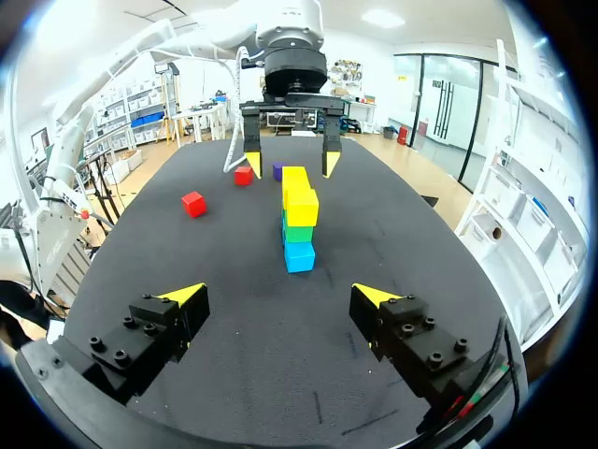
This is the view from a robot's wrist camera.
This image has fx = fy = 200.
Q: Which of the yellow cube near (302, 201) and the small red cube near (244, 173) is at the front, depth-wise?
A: the yellow cube
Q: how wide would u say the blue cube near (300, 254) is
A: 3.3 cm
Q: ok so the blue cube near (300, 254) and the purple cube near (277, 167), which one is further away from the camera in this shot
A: the purple cube
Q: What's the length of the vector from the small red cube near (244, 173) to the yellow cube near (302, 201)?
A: 22.6 cm
